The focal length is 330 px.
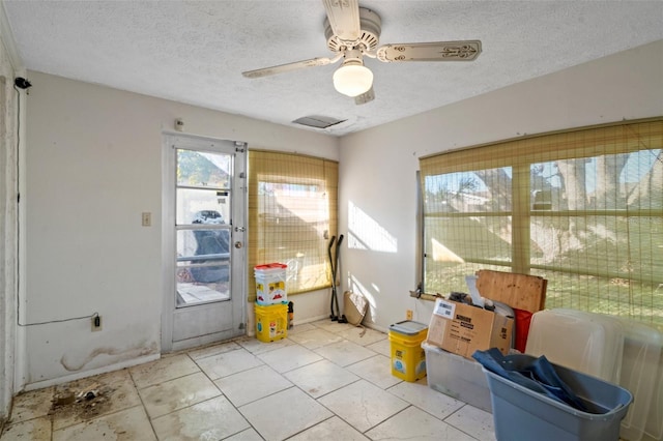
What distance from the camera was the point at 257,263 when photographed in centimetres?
387

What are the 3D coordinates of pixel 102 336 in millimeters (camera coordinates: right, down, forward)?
(-2035, 1034, 2902)

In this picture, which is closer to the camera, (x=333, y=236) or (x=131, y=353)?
(x=131, y=353)

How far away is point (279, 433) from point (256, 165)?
2.73 metres

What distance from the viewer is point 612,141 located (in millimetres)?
2299

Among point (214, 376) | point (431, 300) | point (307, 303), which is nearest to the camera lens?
point (214, 376)

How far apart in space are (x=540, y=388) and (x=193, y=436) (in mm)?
2076

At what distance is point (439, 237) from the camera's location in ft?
11.1

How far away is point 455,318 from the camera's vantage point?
2596 millimetres

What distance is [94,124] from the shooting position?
2879 millimetres

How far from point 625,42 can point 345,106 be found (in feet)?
7.07

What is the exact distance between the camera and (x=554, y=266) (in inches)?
101

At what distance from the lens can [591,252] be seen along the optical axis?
2395 mm

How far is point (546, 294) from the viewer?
2.59 metres

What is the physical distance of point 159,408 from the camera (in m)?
2.37

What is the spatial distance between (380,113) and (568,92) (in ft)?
5.51

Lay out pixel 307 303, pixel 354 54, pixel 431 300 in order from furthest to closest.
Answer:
pixel 307 303 → pixel 431 300 → pixel 354 54

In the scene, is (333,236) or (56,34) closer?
(56,34)

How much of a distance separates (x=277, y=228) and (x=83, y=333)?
2094mm

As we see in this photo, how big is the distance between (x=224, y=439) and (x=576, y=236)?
284cm

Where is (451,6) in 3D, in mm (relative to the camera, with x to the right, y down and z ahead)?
(658, -1176, 1800)

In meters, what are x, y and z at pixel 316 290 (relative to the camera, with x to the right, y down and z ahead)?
(-0.20, 0.94, 4.42)

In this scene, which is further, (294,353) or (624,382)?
(294,353)
